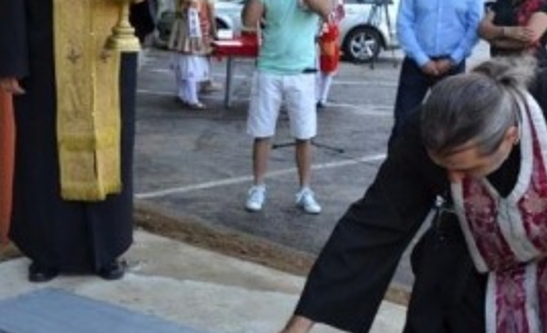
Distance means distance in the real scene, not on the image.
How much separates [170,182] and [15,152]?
2.91m

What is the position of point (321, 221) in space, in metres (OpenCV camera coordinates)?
(0.29, 0.33, 6.61)

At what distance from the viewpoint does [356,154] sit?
922cm

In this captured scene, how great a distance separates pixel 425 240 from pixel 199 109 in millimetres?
8331

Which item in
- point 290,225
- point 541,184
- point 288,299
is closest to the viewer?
point 541,184

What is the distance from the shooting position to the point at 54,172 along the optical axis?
185 inches

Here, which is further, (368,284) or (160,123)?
(160,123)

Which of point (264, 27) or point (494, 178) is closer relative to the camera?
point (494, 178)

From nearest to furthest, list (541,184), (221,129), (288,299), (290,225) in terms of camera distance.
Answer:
(541,184) → (288,299) → (290,225) → (221,129)

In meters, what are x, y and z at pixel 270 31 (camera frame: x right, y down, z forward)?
(-0.02, -0.83, 6.77)

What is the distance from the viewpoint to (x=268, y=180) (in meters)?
7.82

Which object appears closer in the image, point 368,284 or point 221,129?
point 368,284

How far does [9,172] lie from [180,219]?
139cm

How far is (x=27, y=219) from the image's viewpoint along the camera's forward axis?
470 cm

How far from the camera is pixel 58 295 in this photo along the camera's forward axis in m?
4.43

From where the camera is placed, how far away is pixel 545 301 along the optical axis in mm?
3264

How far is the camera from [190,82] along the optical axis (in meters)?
11.7

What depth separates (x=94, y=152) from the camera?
4.68 metres

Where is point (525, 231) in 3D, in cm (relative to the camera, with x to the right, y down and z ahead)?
(70, 18, 312)

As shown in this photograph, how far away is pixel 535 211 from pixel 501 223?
111 millimetres

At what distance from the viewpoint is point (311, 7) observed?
22.1 ft

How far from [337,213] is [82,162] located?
2527mm

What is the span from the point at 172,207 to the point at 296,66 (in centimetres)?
116
